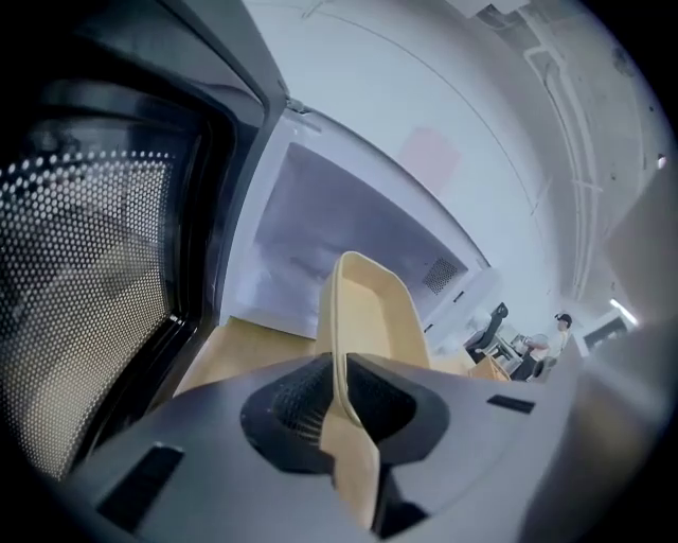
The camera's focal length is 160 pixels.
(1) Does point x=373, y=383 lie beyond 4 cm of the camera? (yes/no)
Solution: Yes.
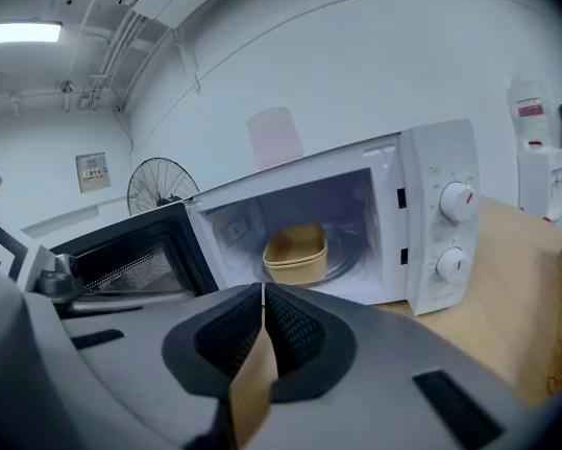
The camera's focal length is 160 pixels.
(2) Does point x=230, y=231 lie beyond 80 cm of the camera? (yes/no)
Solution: No.
